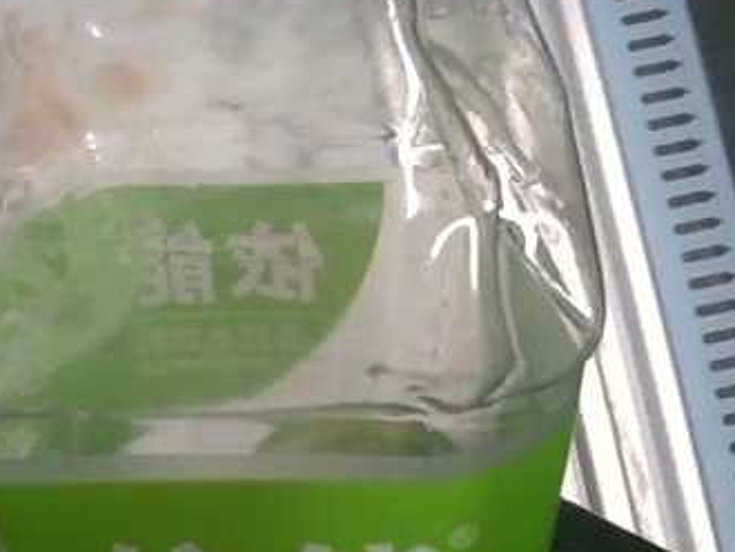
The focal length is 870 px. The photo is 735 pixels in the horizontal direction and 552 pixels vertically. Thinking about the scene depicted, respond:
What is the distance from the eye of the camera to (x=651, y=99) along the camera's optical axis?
0.37 meters

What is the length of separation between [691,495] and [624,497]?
0.03 meters

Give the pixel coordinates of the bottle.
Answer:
[250, 348]

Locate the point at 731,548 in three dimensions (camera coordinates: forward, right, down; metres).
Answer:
(0.350, 0.141, 0.106)

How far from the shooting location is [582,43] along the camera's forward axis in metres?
0.38

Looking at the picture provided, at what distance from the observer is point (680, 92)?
1.228 ft

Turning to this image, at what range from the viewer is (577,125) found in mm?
370

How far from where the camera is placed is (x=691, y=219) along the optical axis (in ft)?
1.21

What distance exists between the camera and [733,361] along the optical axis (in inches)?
14.18

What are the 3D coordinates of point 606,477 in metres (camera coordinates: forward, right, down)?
(0.350, 0.093, 0.079)

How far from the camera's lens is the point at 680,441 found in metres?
0.35

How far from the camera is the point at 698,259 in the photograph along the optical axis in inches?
14.37
